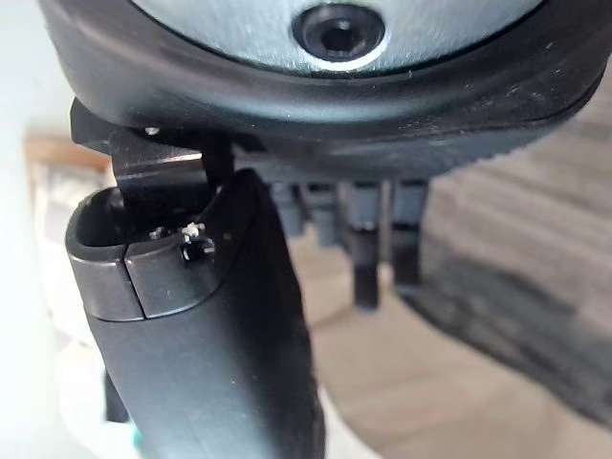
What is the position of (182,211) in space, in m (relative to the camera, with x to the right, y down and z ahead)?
(-0.027, -0.005, 0.061)

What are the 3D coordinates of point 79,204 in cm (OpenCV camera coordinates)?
(-5.1, -0.6, 6.4)

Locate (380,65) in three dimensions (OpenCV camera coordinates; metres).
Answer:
(0.011, -0.028, 0.048)

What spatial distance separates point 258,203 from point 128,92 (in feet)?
0.102

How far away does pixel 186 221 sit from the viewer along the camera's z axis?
0.199 ft

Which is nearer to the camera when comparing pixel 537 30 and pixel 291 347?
pixel 537 30

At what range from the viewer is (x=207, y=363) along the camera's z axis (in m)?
0.057

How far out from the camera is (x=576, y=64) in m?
0.049

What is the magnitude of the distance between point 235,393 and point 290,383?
1.5 centimetres

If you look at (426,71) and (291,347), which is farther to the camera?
(291,347)

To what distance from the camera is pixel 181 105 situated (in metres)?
0.050

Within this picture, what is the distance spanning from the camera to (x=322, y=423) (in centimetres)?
8.5

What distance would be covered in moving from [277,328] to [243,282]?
1.5 centimetres

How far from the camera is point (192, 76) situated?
4.5 cm

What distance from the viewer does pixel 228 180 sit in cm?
6.2

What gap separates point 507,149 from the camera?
6.9 centimetres

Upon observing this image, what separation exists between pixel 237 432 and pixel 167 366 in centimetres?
2.1

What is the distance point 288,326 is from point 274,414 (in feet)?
0.063

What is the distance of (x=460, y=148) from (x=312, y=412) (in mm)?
77

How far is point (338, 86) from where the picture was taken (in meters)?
0.049
